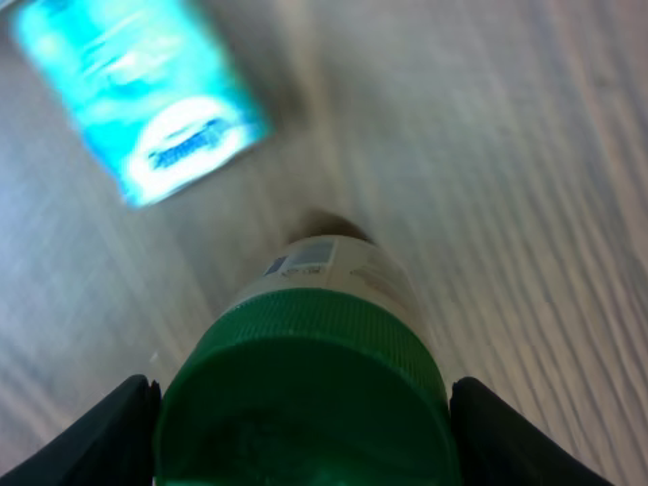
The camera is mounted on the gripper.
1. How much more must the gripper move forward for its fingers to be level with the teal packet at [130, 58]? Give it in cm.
Estimated 7.7 centimetres.
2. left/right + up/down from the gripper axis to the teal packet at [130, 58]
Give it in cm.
Move 5.9 centimetres left and 6.7 centimetres up.
